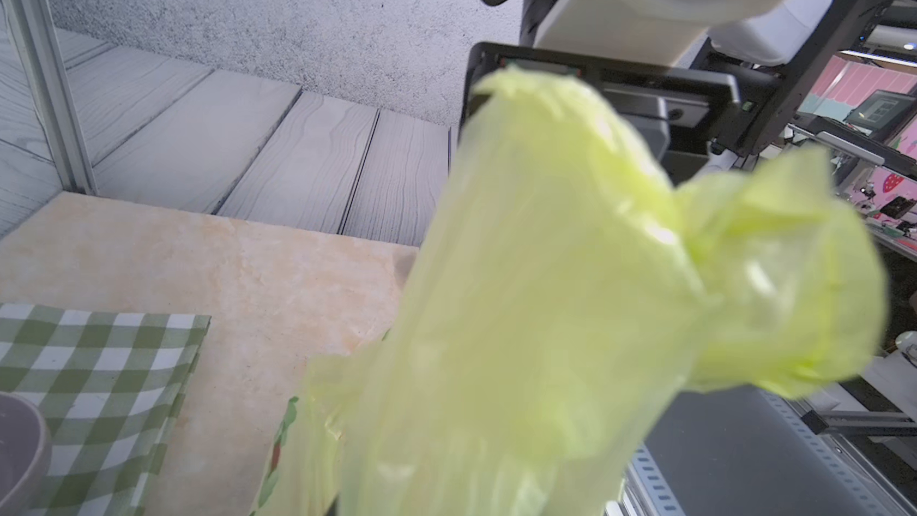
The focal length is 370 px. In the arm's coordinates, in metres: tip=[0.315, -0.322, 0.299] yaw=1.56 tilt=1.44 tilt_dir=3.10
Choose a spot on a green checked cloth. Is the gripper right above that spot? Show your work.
Green checked cloth: at (104, 369)
Going straight down, the gripper lands: below the image
Offset right in the image ≈ -0.261 m
Offset up in the image ≈ 0.189 m
Image right, in the arm's axes = (cos(yaw), sin(yaw)) = (cos(1.56), sin(1.56)) = (0.011, 1.000)
Image up, in the arm's axes = (-sin(yaw), cos(yaw)) = (-1.000, 0.011)
Move = offset right × image right + offset up × image up = -0.261 × (0.011, 1.000) + 0.189 × (-1.000, 0.011) = (-0.192, -0.259) m
Target = tip + move = (0.315, -0.322) + (-0.192, -0.259) = (0.123, -0.581) m
Length of the move = √((-0.192)² + (-0.259)²) = 0.322 m
Lined up (within 0.02 m)? 0.322 ≥ 0.02, so no
